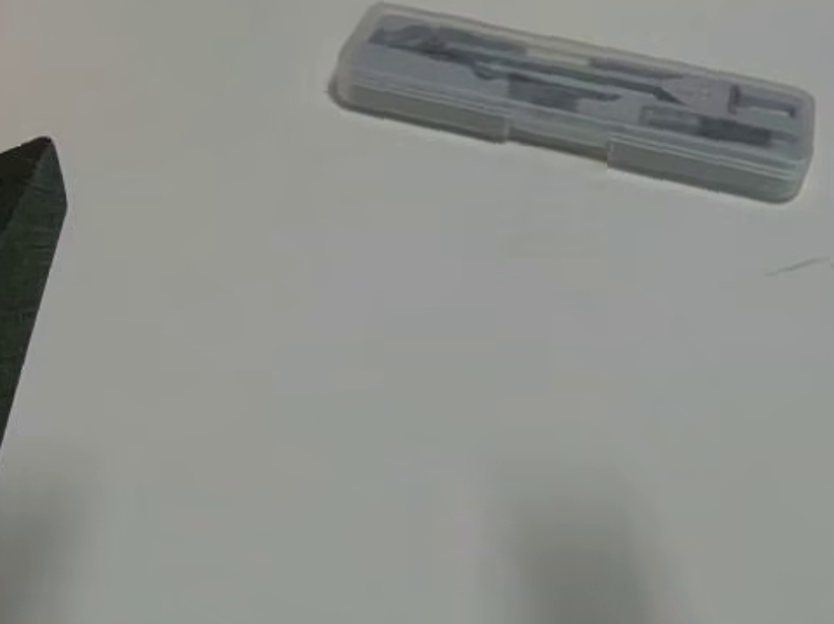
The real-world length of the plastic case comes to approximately 12.8 cm.
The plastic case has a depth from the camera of 29.8 cm.
